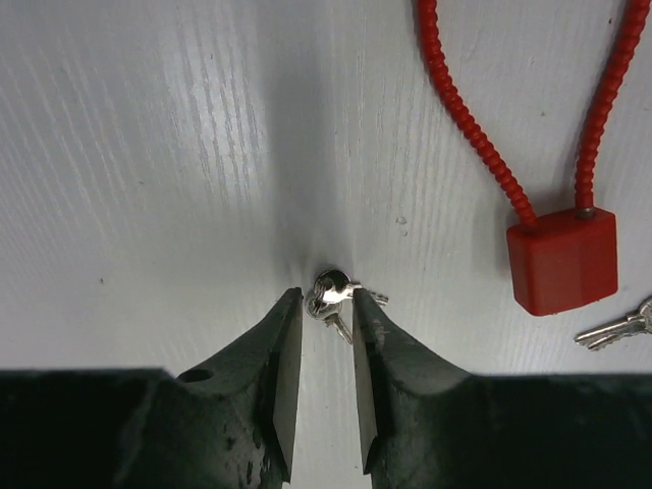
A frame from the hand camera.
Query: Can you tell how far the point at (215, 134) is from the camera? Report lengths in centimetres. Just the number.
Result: 12.7
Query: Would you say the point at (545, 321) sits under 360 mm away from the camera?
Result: Yes.
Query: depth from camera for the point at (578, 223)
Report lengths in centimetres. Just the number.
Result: 13.3
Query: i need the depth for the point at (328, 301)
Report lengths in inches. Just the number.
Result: 6.3
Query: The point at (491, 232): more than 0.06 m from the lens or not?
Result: Yes.
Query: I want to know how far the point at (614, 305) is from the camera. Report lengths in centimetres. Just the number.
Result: 17.1
